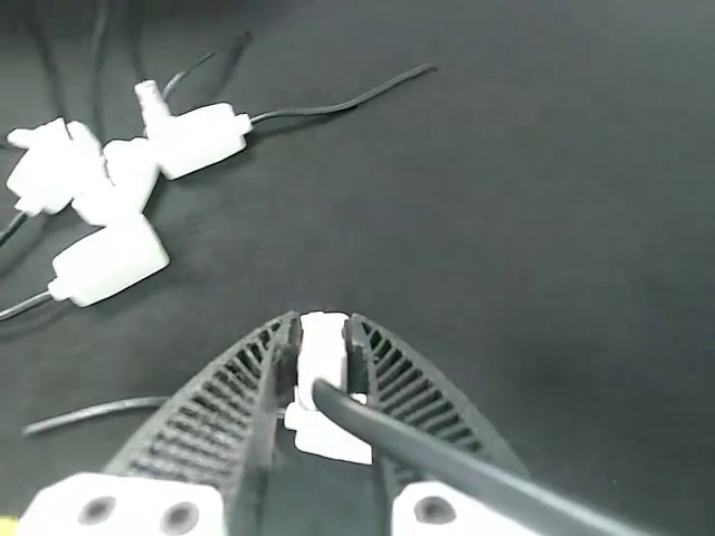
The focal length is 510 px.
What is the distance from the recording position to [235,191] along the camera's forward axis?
29.9 centimetres

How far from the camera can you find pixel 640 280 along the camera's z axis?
24.8 cm

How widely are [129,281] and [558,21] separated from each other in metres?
0.31

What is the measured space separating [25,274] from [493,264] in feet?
0.84

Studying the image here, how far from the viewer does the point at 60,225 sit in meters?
0.30

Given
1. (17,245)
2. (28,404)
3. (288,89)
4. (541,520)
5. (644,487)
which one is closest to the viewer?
(541,520)

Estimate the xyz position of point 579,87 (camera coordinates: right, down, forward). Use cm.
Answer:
(13.8, -10.4, 30.7)

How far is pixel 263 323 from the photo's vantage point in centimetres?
25.8

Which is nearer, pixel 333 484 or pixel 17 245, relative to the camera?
pixel 333 484

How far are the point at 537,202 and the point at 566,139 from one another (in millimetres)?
48

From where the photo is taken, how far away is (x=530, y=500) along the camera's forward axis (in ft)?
0.23

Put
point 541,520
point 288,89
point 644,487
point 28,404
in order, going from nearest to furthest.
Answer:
1. point 541,520
2. point 644,487
3. point 28,404
4. point 288,89

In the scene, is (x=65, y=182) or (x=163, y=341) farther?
(x=65, y=182)

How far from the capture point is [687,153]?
27.8 centimetres

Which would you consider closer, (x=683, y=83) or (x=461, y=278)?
(x=461, y=278)

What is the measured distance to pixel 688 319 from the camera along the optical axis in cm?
23.7

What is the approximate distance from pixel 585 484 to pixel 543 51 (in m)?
0.25

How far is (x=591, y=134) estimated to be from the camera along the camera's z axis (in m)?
0.29

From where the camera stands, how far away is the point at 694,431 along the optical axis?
0.706 ft

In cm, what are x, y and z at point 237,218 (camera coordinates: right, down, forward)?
(-6.5, -2.4, 29.0)

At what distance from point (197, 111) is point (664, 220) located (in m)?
0.27

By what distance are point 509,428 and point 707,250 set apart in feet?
0.44

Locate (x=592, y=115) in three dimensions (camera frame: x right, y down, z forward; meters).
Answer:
(0.141, -0.084, 0.297)
